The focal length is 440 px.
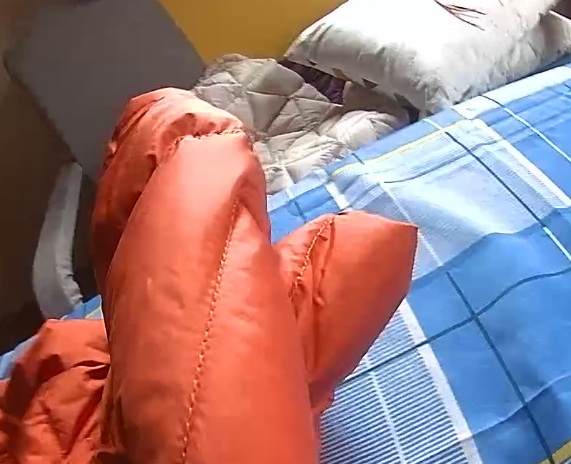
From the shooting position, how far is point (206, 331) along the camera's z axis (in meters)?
0.08

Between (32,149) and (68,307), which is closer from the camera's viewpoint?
(68,307)

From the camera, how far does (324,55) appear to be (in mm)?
707

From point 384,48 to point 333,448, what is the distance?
1.896ft

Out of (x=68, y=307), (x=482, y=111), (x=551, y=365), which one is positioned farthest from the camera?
(x=68, y=307)

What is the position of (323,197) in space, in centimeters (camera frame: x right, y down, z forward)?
(3.6, -3.3, 42.3)

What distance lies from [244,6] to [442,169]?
0.67 m

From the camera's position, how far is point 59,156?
1.19m

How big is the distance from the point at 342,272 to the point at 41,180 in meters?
1.33

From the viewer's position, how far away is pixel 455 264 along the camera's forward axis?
1.011 ft

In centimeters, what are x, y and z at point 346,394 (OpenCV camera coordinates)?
(4.2, 10.1, 26.8)

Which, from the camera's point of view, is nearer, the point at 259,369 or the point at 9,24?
the point at 259,369

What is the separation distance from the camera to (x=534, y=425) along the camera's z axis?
20.2 cm

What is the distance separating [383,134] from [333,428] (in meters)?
0.48

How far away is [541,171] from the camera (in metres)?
0.34

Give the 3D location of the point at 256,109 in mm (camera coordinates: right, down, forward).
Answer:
(-45, -227, 800)

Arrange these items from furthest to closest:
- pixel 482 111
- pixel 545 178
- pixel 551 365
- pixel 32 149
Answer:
pixel 32 149, pixel 482 111, pixel 545 178, pixel 551 365

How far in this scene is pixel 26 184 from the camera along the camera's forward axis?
120.3 centimetres

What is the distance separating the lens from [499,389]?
23.0 cm

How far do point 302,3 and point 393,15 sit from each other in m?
0.29

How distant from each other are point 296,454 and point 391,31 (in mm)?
693

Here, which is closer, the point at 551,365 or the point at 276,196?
the point at 551,365

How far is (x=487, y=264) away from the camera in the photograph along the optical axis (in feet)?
0.97
